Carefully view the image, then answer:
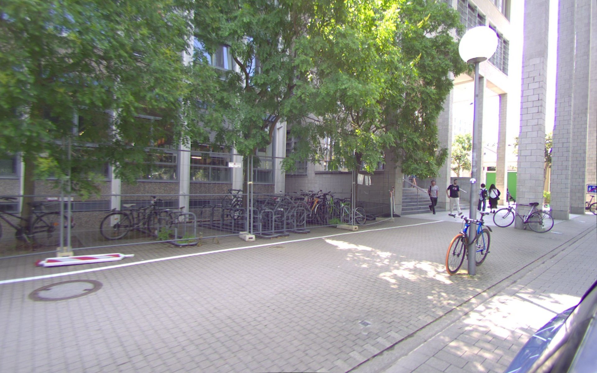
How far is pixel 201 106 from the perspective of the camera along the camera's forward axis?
700 cm

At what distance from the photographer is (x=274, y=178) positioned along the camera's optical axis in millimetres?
17461

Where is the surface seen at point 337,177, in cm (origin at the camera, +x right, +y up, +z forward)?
(239, 31, 1722)

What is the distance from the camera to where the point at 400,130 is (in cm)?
897

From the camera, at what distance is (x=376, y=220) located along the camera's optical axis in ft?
39.5

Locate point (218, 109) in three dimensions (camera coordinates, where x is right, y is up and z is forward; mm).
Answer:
(-1711, 1574, 6921)

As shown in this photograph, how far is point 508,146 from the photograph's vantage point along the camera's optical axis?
985 inches

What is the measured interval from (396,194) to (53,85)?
1315 centimetres

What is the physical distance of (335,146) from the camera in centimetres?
725

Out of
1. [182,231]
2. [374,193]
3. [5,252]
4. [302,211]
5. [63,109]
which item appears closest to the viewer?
[63,109]

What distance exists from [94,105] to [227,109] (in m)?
2.75

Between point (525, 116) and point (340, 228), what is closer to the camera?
point (340, 228)

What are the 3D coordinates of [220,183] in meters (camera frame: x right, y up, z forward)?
(-3.65, -0.03, 15.32)

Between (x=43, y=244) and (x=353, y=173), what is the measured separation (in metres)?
7.61

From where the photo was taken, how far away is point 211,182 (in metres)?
15.0

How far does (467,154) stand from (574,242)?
3438 cm

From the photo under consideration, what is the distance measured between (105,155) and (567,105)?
59.7 feet

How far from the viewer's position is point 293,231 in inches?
339

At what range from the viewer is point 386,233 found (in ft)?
28.4

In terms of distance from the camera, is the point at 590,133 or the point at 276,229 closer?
the point at 276,229

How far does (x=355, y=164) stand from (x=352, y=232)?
191 cm

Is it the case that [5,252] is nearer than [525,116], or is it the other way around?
[5,252]

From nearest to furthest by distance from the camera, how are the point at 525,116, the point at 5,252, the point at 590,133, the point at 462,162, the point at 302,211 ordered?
the point at 5,252 < the point at 302,211 < the point at 525,116 < the point at 590,133 < the point at 462,162
